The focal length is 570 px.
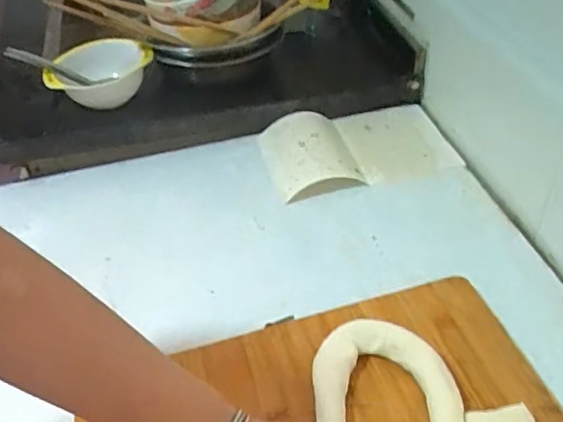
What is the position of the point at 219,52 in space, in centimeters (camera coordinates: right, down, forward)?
(-7.7, -19.7, 71.1)

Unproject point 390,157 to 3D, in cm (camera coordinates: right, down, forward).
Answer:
(14.0, -6.9, 73.0)

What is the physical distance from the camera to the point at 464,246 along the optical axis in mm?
596

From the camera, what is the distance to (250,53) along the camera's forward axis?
0.73 meters

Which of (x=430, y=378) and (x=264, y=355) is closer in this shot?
(x=430, y=378)

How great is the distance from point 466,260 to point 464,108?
25.9cm

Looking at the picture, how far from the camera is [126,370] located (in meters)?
0.34

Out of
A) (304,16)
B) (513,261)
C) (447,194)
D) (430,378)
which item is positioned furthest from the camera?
(304,16)

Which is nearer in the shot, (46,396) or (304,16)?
(46,396)

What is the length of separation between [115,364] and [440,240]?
0.38m

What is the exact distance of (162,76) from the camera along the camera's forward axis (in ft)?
2.56

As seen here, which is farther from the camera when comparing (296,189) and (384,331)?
(296,189)

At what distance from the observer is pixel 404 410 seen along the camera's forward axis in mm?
437

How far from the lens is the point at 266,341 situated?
0.50 metres

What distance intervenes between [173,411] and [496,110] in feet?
1.89

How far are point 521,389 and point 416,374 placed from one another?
0.09 meters

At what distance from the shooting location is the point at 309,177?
2.194 feet

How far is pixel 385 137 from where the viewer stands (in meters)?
0.76

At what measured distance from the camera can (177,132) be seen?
75.9 cm

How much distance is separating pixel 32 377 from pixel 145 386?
67mm

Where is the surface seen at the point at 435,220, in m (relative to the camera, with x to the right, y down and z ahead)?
(0.169, 0.011, 0.623)

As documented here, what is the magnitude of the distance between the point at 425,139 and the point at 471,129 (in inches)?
3.04

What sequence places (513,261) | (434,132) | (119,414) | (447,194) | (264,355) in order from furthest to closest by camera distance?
(434,132) → (447,194) → (513,261) → (264,355) → (119,414)
